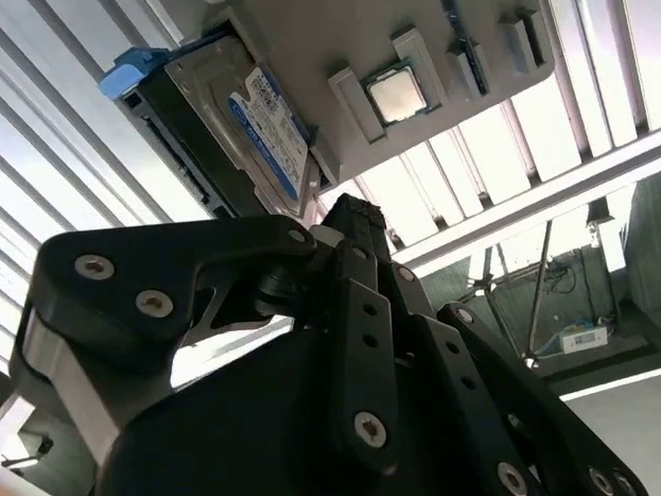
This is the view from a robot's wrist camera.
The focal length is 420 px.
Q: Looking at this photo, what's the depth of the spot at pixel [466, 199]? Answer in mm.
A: 344 millimetres
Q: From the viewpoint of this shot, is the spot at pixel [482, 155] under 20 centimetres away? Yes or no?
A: no
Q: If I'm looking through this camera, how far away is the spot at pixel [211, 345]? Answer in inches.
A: 17.3 inches
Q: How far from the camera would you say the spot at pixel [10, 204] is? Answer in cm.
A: 35.5 centimetres
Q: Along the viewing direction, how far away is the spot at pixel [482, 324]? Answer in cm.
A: 12.0 centimetres
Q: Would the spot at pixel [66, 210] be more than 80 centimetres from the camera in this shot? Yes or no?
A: no
